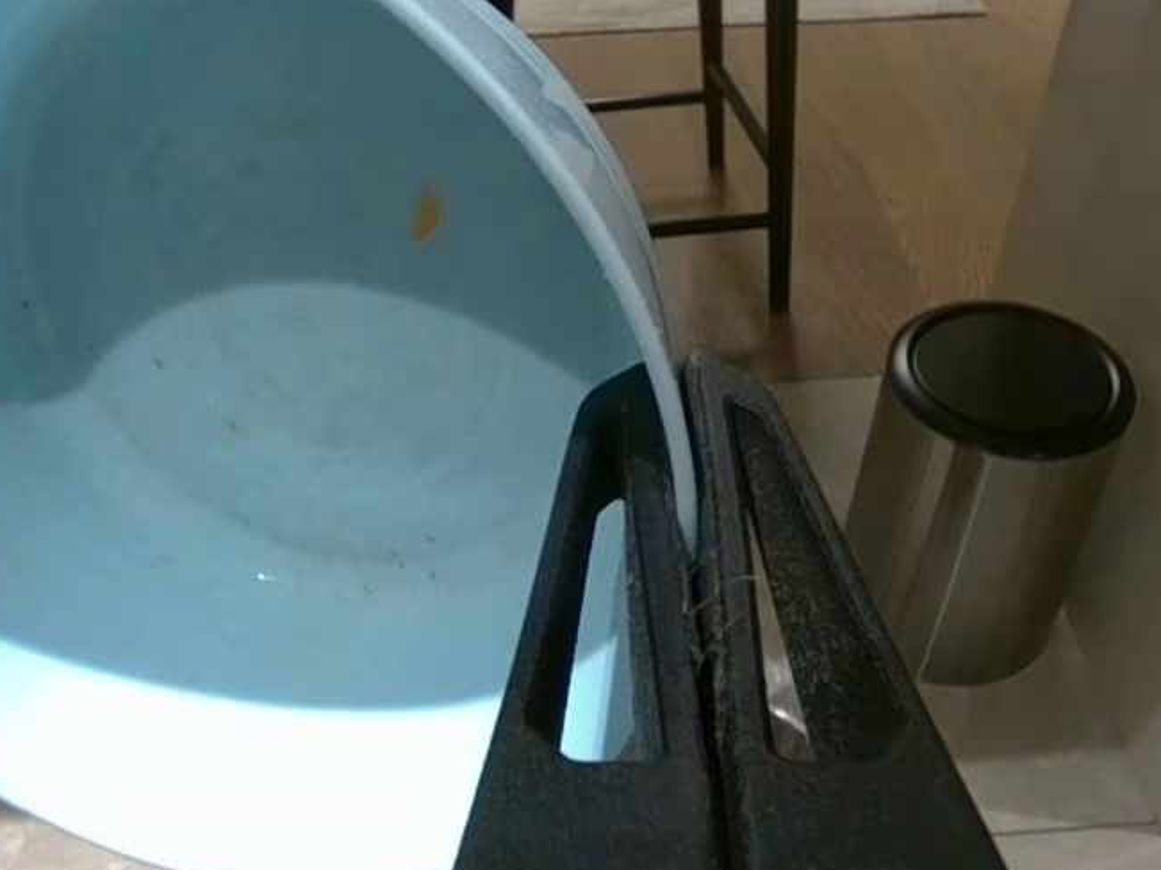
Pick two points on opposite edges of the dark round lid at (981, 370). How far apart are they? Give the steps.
Actual size ~ 20.2 cm
Edges: (895, 344), (1130, 416)
Size in pixels = sqrt((1130 - 895)**2 + (416 - 344)**2) = 246 px
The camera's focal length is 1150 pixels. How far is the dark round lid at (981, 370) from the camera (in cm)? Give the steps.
Distance from the camera = focal length * actual size / size in pixels = 1150 * 20.2 / 246 = 94.4 cm
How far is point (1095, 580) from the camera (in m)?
1.090
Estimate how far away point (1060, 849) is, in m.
1.003
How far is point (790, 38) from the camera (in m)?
1.336
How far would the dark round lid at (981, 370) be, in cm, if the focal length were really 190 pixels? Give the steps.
Distance from the camera = focal length * actual size / size in pixels = 190 * 20.2 / 246 = 15.6 cm
